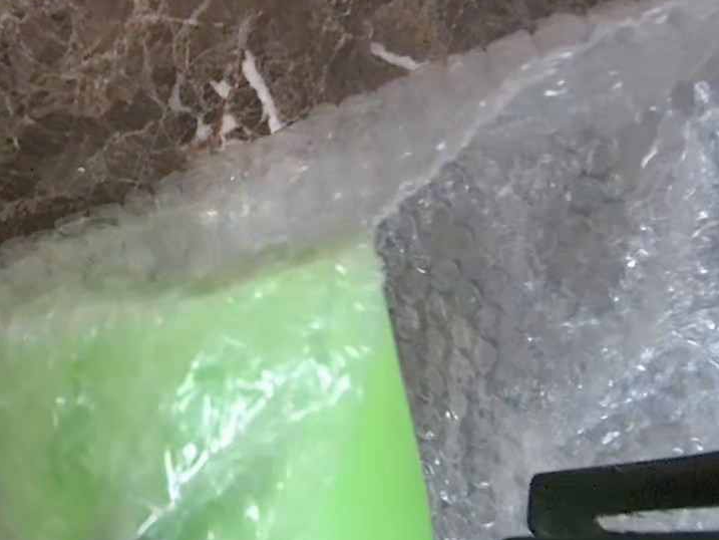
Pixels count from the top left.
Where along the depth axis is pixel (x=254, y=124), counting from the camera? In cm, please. Maybe 21.2 cm.
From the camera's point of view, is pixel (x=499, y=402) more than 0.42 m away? No.
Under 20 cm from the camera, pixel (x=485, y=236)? No.
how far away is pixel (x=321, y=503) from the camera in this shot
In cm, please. Somewhere near 11.2 cm.
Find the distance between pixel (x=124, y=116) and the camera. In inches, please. It's 7.1 in away.
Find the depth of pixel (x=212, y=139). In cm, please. 20.1 cm, roughly.
